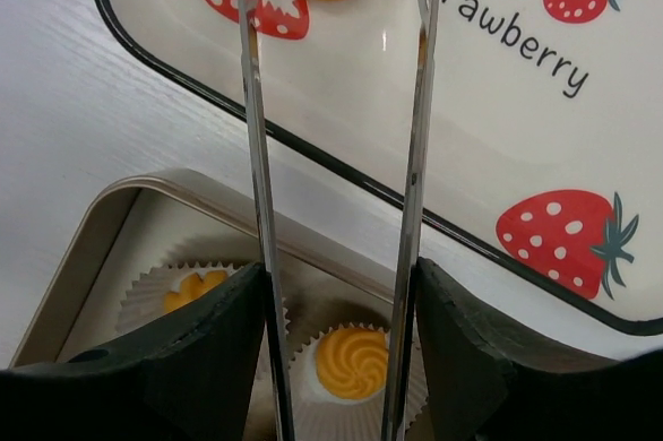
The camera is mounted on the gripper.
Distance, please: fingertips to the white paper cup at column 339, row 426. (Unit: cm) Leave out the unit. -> 12.6
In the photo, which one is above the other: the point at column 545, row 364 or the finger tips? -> the finger tips
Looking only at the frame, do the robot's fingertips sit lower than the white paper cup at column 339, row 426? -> no
